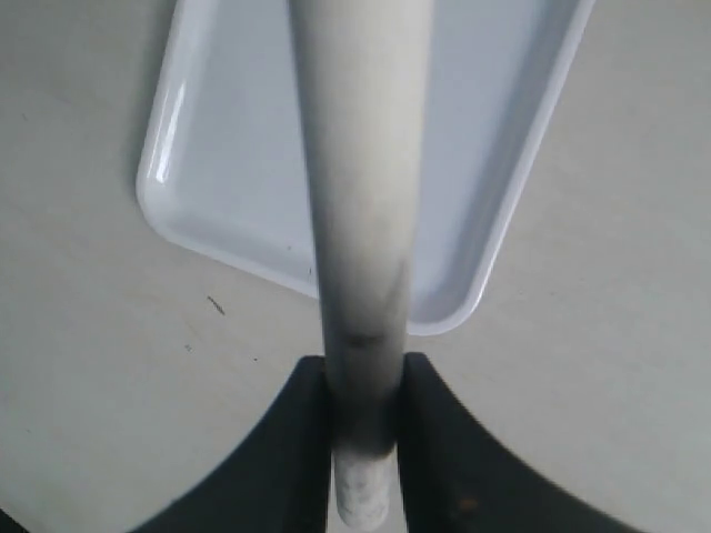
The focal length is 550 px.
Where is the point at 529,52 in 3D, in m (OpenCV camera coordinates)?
(0.081, -0.089, 0.253)

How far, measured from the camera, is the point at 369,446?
11.0 cm

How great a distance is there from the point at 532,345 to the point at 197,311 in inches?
7.28

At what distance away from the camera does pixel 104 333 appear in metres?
0.34

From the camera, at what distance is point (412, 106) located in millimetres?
66

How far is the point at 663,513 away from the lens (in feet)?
0.86

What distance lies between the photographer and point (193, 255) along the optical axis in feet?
1.03

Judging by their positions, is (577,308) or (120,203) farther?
(120,203)

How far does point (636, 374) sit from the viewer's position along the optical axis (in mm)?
259

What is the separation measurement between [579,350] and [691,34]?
0.486ft

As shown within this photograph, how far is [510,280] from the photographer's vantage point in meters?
0.27

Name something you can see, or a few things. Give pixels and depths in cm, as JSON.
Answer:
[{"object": "held drumstick", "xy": [362, 222], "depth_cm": 7.4}, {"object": "tray", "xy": [222, 144], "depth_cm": 30.1}]

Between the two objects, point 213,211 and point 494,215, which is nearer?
point 494,215

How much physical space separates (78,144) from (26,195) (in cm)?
5.1

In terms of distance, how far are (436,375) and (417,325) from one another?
0.17 metres

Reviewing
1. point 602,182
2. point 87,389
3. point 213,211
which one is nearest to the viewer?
point 602,182

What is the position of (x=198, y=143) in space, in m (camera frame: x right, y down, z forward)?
(-0.086, -0.057, 0.304)

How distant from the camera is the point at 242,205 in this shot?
0.30 m
